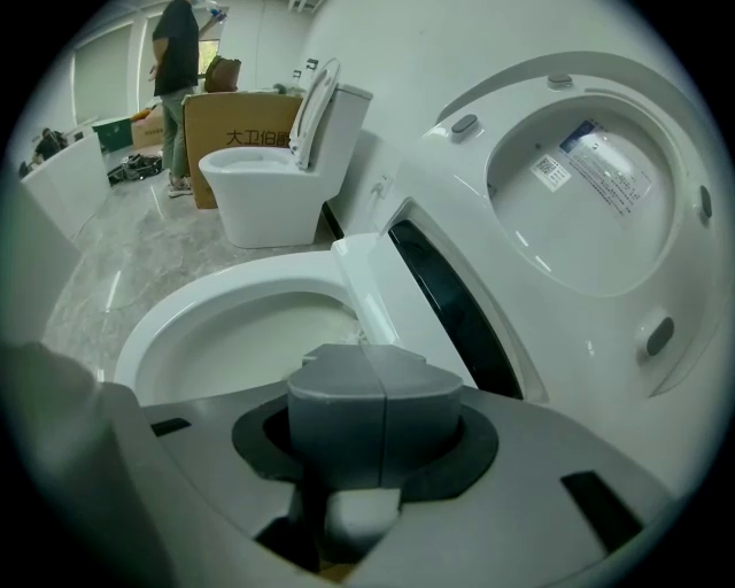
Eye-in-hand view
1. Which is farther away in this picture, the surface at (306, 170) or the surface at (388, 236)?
The surface at (306, 170).
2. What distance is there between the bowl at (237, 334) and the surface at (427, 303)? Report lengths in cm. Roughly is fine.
About 34 cm.
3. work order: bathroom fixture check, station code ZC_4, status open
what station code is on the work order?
station code ZC_4
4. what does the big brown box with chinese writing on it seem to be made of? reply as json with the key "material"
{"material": "cardboard"}
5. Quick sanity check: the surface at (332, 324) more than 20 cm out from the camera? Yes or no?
Yes.
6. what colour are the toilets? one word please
white
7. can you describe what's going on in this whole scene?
it's a fisheye view of a bright room with white toilets on a shiny grey floor, the nearest one with its lid and seat up. a person in a dark top stands in the background near some boxes. grey gripper hardware fills the bottom of the view.
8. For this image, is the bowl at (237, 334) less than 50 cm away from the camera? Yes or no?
Yes.
